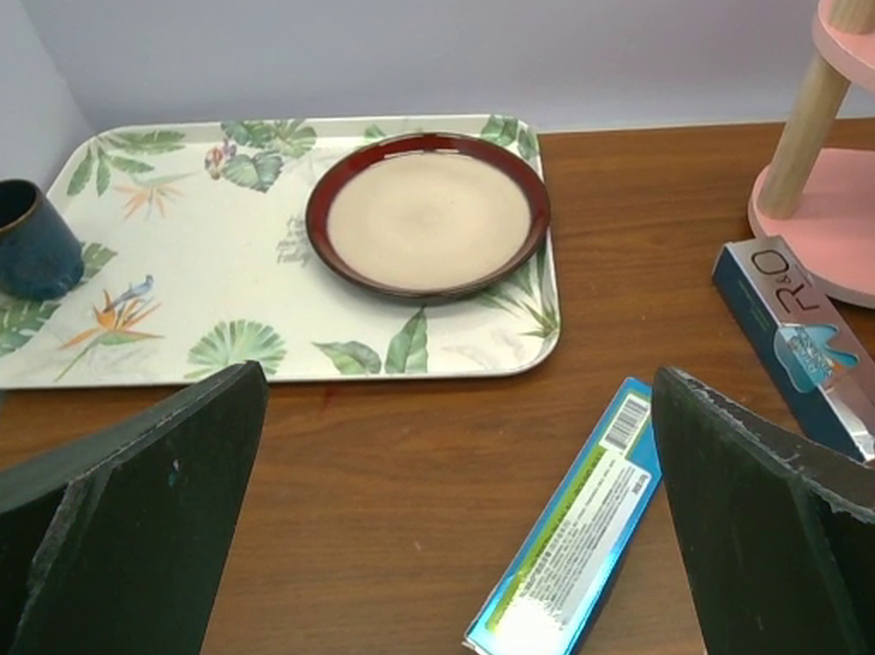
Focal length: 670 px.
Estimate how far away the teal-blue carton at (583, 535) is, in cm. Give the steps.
Actual span ~ 4.7 cm
Endpoints: (544, 511), (619, 558)
Span in the image = sqrt((619 - 544)**2 + (558 - 511)**2) = 89 px
Depth = focal length * actual span / span in the image = 670 * 4.7 / 89 = 35.4 cm
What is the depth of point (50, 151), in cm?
62.0
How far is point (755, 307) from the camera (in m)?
0.485
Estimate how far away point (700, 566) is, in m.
0.116
